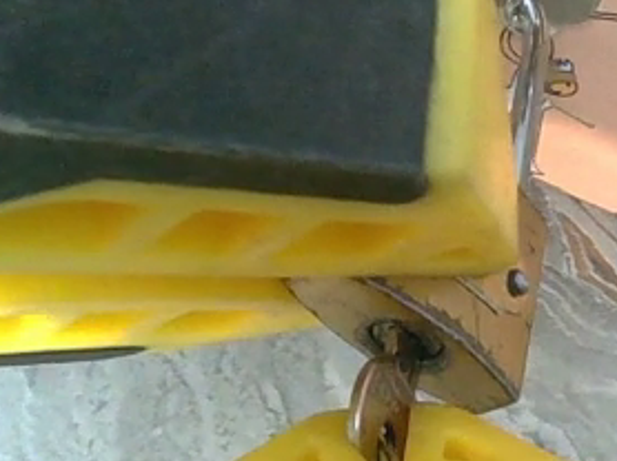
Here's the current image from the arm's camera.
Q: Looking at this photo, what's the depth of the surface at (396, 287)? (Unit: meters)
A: 0.087 meters.
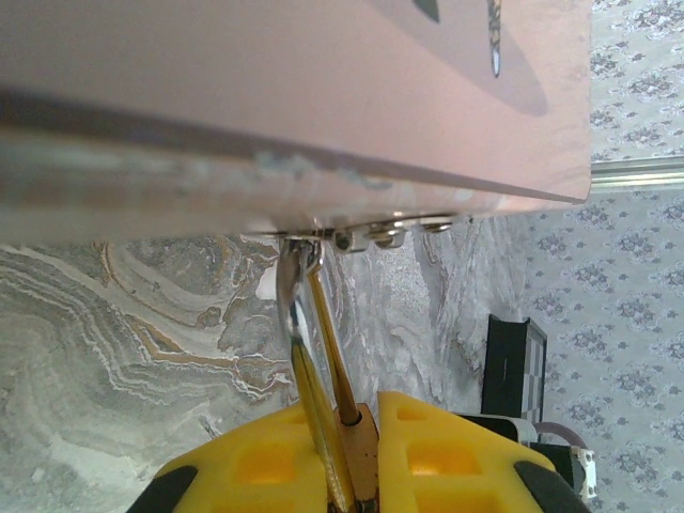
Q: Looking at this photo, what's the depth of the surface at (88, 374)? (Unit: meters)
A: 0.103 meters.
